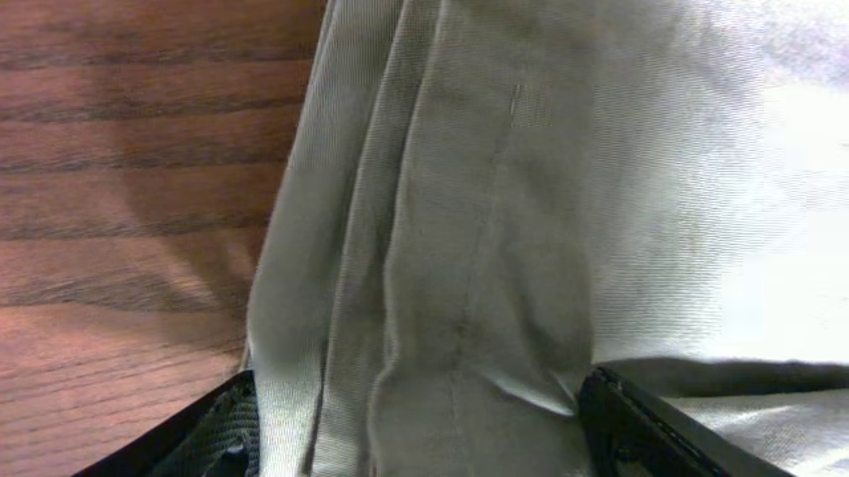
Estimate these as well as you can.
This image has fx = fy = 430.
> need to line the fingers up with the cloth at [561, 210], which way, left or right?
Right
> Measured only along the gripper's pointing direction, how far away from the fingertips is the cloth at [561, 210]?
17 mm
